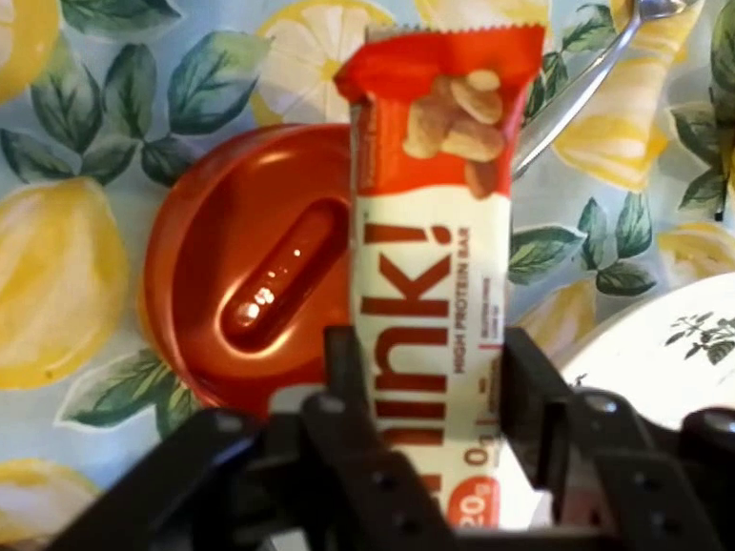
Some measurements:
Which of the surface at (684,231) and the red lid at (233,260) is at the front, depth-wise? The red lid at (233,260).
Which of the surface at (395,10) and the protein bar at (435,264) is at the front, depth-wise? The protein bar at (435,264).
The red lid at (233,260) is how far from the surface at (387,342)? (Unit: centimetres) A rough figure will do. 15 cm.
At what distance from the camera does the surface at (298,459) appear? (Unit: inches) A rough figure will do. 5 in.
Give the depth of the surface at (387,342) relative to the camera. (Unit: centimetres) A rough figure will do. 15 cm.
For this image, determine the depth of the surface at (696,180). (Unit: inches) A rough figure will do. 16 in.
